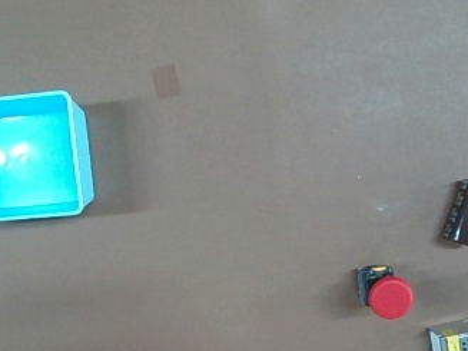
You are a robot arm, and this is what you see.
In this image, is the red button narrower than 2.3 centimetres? no
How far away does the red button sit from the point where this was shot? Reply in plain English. It's roughly 49.8 centimetres from the lens.
